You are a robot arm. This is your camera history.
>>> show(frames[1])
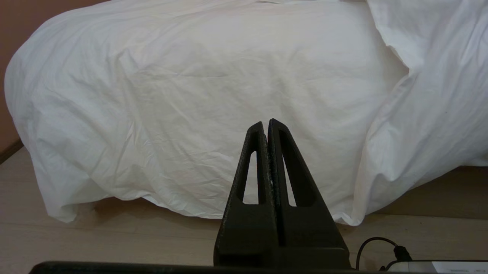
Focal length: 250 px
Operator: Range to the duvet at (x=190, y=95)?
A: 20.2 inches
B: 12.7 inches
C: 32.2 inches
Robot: A
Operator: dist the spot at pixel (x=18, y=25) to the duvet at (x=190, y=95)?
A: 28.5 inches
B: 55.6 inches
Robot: B
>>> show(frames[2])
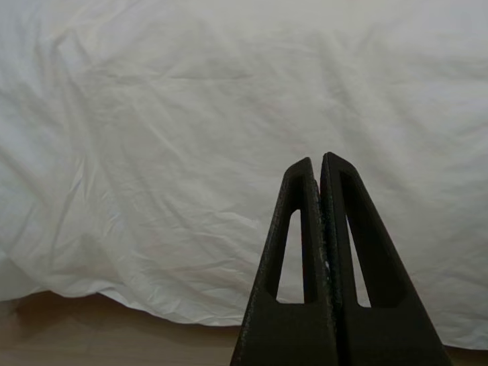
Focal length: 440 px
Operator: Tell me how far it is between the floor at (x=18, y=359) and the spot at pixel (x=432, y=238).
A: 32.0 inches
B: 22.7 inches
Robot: A
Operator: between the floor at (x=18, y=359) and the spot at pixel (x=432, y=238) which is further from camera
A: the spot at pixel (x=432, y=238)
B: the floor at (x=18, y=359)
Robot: B
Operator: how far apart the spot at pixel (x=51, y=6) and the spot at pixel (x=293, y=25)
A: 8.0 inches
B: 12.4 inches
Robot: B
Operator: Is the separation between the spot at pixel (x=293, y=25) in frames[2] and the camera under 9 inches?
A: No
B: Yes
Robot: A
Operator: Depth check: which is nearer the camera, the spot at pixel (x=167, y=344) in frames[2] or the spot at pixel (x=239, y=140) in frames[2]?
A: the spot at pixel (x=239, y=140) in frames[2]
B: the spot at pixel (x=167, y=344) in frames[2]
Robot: A
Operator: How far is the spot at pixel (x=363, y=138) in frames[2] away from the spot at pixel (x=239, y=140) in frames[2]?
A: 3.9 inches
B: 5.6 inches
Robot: B
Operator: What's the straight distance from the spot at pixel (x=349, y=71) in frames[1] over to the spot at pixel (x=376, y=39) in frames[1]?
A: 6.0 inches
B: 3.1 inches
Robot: B
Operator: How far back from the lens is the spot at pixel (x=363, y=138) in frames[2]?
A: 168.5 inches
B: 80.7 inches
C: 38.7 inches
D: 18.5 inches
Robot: D
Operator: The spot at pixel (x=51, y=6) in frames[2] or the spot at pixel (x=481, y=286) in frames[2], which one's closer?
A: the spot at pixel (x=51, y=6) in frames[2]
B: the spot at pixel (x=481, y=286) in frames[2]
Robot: B
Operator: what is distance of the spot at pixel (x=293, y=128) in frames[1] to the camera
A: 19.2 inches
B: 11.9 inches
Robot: A
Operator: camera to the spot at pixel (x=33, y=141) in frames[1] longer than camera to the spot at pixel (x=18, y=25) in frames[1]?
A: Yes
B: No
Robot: B
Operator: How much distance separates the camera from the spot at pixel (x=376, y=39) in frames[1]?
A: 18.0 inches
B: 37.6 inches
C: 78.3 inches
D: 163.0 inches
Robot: A
